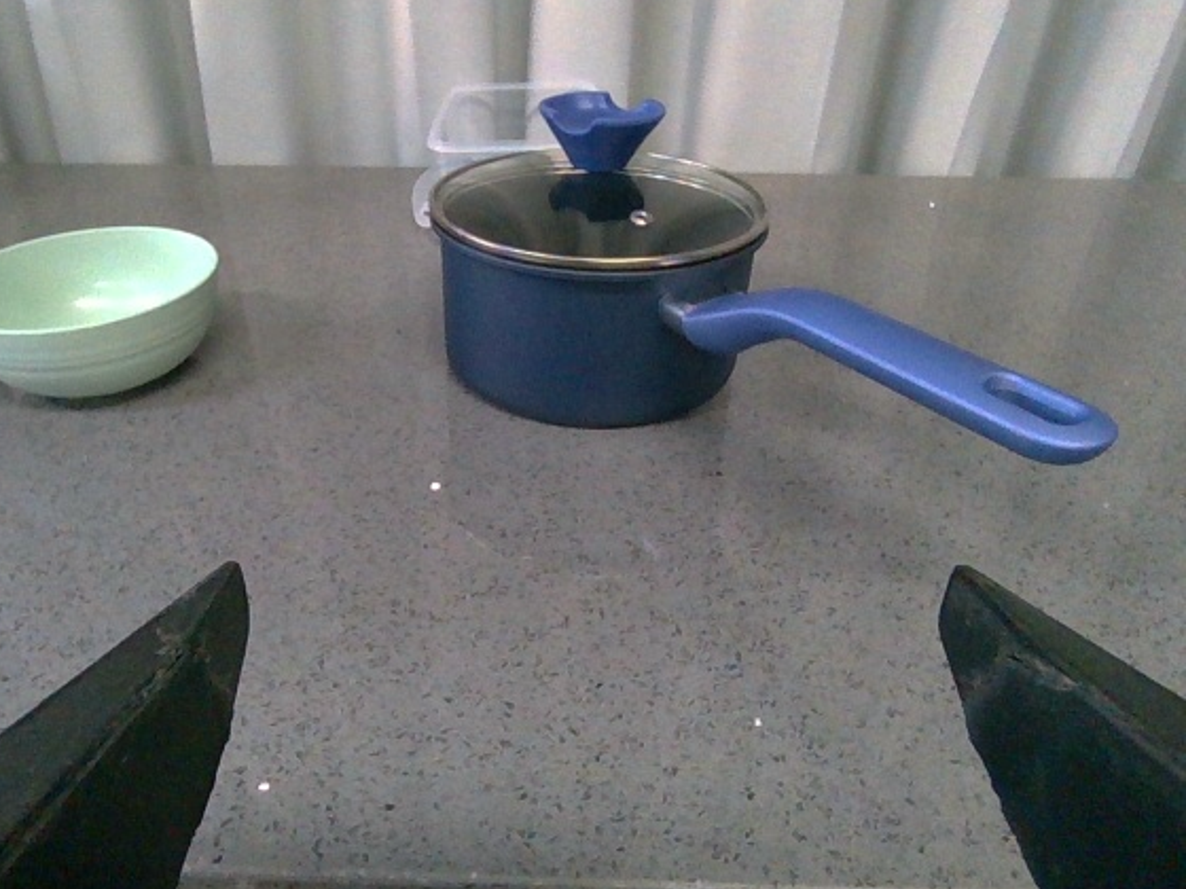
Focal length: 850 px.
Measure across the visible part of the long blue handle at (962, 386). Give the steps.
Actual size ≈ 15.9 cm
Edges: (704, 301), (1114, 437)
Size in pixels = √((1114 − 704)² + (437 − 301)²) = 432 px
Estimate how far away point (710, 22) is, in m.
0.737
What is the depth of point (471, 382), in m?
0.442
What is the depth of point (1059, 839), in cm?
8.1
